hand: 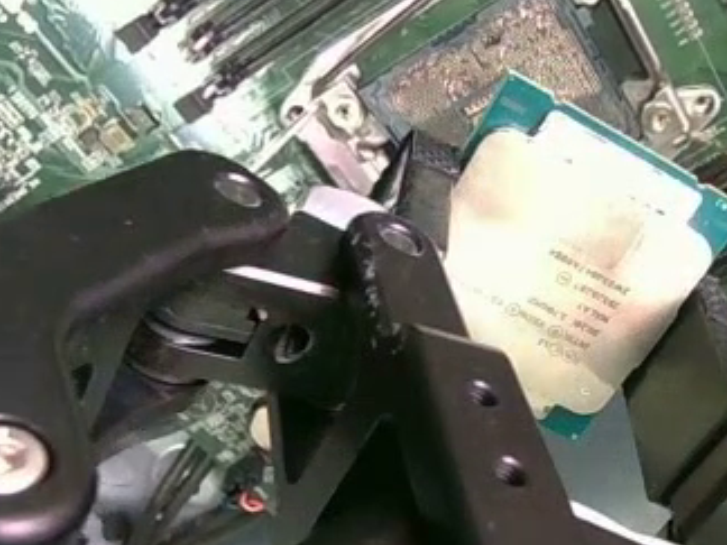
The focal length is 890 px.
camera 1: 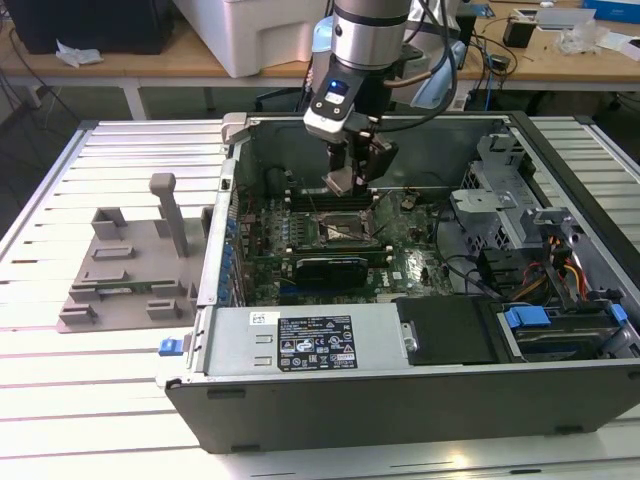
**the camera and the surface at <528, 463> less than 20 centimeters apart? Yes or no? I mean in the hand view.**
yes

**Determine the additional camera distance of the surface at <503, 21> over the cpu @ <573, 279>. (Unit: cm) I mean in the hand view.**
8.4 centimeters

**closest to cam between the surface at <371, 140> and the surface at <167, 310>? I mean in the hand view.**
the surface at <167, 310>

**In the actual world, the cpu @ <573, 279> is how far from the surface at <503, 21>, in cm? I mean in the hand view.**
10.6 centimeters

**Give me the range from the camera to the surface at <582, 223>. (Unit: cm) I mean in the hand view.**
13.8 centimeters

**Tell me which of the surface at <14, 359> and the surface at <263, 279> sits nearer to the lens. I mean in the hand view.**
the surface at <14, 359>

